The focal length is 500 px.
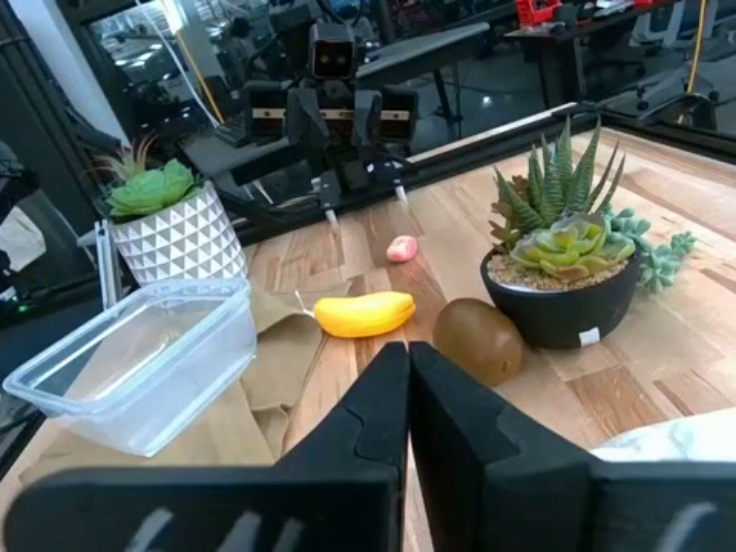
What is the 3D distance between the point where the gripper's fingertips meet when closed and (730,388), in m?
0.25

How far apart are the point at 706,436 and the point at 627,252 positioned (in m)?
0.12

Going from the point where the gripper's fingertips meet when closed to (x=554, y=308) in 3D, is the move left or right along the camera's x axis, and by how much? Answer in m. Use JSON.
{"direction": "right", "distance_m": 0.104}

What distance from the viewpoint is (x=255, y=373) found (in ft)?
1.39

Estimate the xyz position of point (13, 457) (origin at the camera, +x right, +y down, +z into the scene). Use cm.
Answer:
(-31.6, 16.2, 43.6)

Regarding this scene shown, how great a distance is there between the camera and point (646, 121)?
64.4 centimetres

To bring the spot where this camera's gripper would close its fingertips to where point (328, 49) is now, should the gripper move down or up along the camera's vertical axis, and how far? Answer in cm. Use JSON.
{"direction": "up", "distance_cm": 25.8}

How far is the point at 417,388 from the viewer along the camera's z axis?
86 mm

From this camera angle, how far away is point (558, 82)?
283.2cm

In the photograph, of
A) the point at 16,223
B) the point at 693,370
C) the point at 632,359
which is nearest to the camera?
the point at 693,370

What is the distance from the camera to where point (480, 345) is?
0.31 m

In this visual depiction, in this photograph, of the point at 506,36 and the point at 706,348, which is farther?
the point at 506,36

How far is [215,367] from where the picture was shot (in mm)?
407

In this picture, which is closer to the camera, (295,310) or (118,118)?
(295,310)

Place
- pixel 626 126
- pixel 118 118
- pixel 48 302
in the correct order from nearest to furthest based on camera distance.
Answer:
pixel 626 126 → pixel 48 302 → pixel 118 118

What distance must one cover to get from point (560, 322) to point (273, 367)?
0.777 feet

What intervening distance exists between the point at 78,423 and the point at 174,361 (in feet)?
0.26

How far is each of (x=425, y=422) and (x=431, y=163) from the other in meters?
0.73

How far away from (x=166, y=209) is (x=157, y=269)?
71 millimetres

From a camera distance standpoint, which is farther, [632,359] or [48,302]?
[48,302]

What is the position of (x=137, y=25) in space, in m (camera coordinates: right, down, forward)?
(-1.506, -1.635, 3.216)

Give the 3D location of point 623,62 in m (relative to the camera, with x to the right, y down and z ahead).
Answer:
(1.815, -1.521, 3.531)

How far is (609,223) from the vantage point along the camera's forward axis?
13.00 inches

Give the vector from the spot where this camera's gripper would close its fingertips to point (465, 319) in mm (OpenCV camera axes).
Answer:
(54, 10, 217)

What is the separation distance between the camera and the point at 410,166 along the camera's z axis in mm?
763

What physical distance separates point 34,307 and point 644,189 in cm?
86.0

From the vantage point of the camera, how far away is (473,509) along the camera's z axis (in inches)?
2.40
